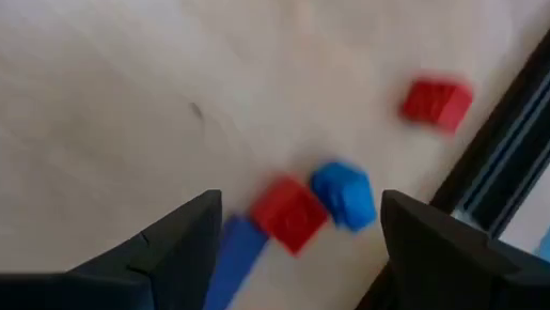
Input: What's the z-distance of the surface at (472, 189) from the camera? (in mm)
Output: about 264 mm
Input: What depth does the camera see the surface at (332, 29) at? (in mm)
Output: about 195 mm
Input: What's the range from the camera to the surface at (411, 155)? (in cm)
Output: about 25.0 cm
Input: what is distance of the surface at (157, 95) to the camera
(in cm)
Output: about 16.3 cm
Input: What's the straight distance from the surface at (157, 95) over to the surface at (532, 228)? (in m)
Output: about 0.367 m
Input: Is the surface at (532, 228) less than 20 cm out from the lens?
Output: no
